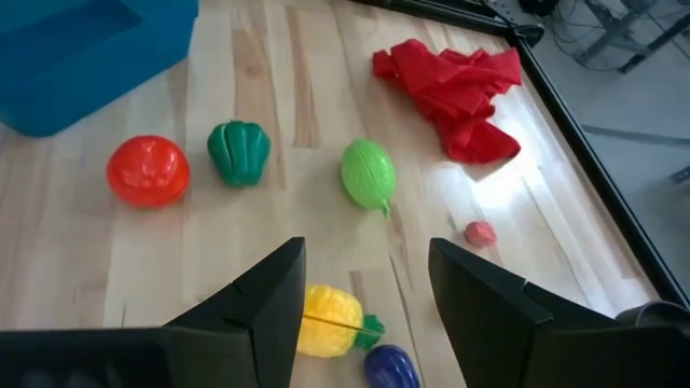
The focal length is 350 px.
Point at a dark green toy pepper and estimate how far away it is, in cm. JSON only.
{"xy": [238, 143], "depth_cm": 28.2}
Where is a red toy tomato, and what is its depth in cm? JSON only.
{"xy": [147, 170], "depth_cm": 24.6}
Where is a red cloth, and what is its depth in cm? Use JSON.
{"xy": [451, 81], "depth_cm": 39.0}
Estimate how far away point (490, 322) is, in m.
0.073
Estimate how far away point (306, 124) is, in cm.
36.9
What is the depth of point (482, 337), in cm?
7.6
